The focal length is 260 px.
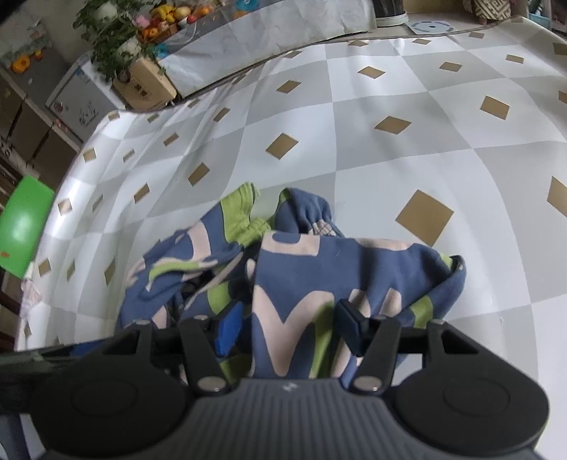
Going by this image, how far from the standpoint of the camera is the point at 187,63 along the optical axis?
118.9 centimetres

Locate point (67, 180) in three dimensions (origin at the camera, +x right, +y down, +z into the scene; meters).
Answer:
(-0.678, -0.197, 0.572)

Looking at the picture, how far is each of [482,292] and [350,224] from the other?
0.450 ft

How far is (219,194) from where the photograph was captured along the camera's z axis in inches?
15.11

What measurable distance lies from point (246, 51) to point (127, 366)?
1590mm

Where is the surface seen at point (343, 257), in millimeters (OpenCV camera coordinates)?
(39, 9, 190)

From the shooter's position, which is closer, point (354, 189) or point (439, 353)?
point (439, 353)

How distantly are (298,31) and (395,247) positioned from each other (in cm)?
144.2

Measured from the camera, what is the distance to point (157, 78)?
45.67 inches

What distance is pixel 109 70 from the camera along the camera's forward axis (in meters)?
1.056

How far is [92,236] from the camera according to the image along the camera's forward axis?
0.487 meters

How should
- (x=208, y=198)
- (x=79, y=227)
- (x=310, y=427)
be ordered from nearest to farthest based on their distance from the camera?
(x=310, y=427)
(x=208, y=198)
(x=79, y=227)

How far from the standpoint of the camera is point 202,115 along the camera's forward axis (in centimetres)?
61.7

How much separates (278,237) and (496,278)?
18.4cm

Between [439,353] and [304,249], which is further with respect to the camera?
[304,249]

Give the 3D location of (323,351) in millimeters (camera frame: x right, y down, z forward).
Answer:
(19, 61, 141)

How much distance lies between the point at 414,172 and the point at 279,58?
1.812ft

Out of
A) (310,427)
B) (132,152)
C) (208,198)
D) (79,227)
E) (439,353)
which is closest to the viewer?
(310,427)

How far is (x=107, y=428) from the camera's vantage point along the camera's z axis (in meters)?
0.034

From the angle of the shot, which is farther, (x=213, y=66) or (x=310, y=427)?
(x=213, y=66)

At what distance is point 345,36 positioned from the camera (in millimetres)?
1077

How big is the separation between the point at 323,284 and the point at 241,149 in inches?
13.65

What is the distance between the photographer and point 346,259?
0.189 metres
